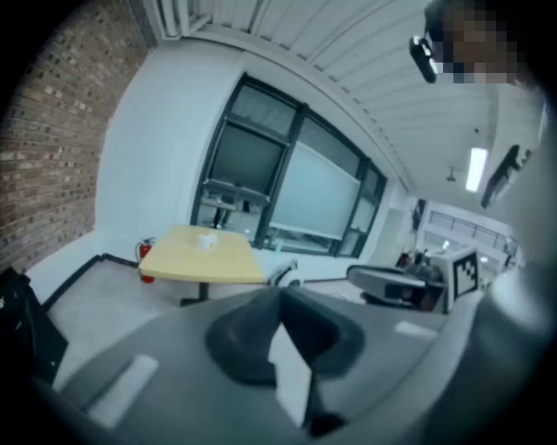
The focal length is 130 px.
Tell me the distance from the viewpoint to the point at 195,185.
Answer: About 118.8 cm.
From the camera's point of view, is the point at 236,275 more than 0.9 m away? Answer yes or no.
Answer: No.
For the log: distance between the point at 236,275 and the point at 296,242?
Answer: About 174.0 cm.
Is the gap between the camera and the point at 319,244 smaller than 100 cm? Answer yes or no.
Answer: No.
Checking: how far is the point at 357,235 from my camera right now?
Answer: About 277.0 cm.
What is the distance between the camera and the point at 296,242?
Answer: About 225.0 cm.
